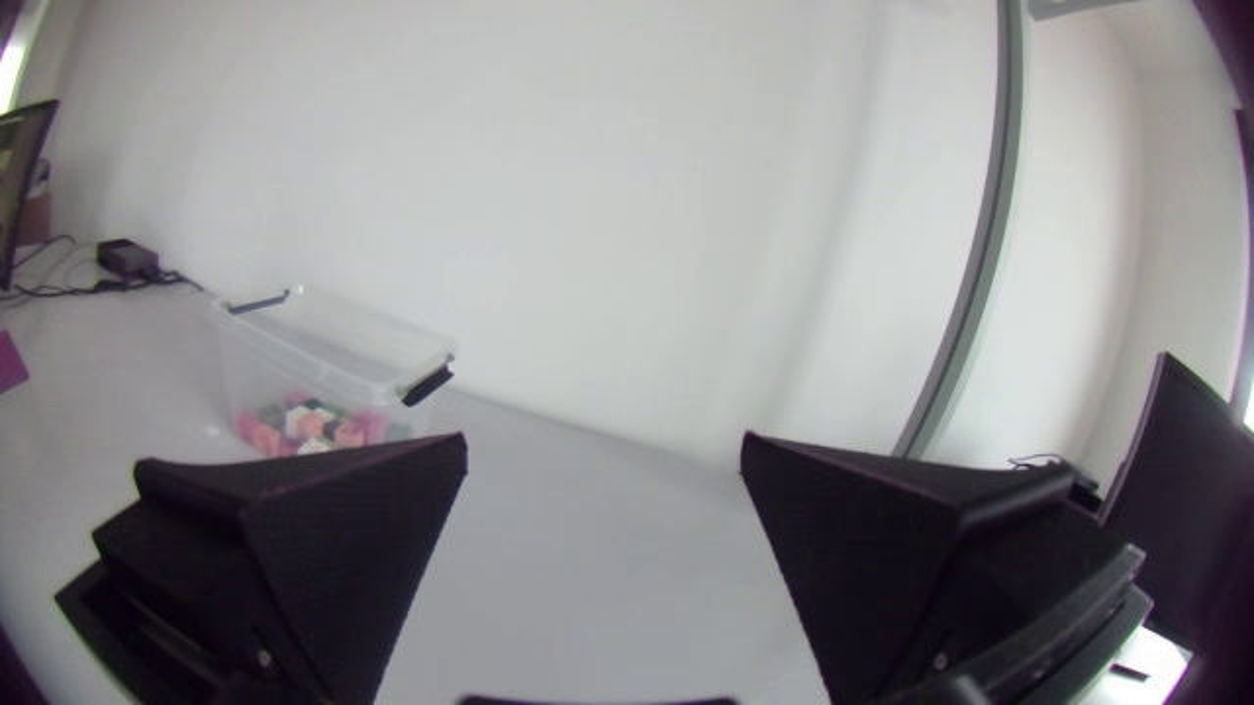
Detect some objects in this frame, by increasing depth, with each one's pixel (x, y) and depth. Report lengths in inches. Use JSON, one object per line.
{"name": "clear plastic storage box", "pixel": [306, 369], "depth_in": 13.5}
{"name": "colorful small block", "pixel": [373, 423], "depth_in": 14.4}
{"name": "colorful small block", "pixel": [349, 433], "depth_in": 14.7}
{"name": "colorful small block", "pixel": [310, 425], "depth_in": 15.0}
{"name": "colorful small block", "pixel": [269, 441], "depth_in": 15.9}

